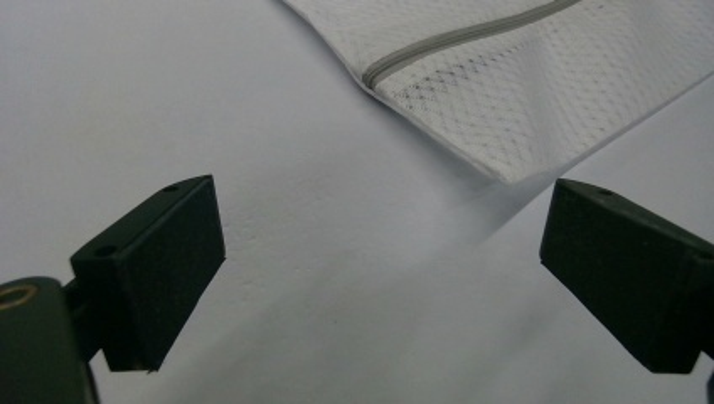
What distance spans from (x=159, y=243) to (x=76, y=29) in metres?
0.232

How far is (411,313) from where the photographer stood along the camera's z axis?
0.422 feet

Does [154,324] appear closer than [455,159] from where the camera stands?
Yes

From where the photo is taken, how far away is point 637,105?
18.2cm

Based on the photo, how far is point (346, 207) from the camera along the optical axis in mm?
152

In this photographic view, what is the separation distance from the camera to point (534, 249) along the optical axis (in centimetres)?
14.2

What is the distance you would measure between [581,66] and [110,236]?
22.7cm

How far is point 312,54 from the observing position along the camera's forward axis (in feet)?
0.684

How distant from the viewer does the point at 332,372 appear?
0.118 metres

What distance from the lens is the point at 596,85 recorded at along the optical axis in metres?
0.189

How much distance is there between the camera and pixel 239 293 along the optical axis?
132 millimetres

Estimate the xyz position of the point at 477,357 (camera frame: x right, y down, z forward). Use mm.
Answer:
(40, 52, 121)

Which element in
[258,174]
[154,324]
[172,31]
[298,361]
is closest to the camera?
[154,324]

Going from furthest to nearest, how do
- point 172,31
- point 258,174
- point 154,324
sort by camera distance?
point 172,31 → point 258,174 → point 154,324

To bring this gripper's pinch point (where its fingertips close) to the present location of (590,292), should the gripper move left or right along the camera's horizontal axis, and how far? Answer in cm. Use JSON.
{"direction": "right", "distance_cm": 4.2}

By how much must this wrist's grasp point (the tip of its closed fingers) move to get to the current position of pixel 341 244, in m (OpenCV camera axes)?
(-0.016, 0.015, 0.031)

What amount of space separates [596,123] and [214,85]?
194mm

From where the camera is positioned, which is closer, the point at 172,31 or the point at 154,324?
the point at 154,324

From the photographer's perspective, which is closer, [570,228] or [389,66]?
[570,228]

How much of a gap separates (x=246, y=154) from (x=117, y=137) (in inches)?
2.56

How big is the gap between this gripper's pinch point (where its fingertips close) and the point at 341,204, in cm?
4.5

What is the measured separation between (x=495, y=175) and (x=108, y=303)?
0.468 ft

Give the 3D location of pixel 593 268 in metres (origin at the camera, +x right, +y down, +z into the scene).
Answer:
(0.052, 0.014, 0.079)

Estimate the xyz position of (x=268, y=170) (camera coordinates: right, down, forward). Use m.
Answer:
(-0.039, -0.014, 0.163)

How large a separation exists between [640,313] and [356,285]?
0.279 feet

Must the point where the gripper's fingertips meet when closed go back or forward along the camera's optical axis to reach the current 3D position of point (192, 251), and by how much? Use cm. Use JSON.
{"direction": "back", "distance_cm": 3.0}

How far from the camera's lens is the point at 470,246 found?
0.468 ft
